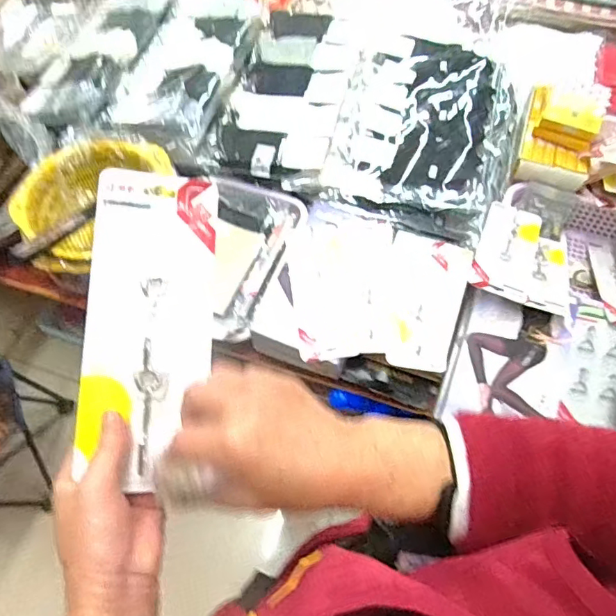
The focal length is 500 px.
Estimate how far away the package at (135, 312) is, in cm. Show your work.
Endpoints: (163, 177), (133, 493)
Real span ≈ 24.1 cm
Span in pixels = √((163 - 133)² + (493 - 177)²) = 317 px
Distance from the camera = focal length × real span / span in pixels = 500 × 24.1 / 317 = 38.0 cm
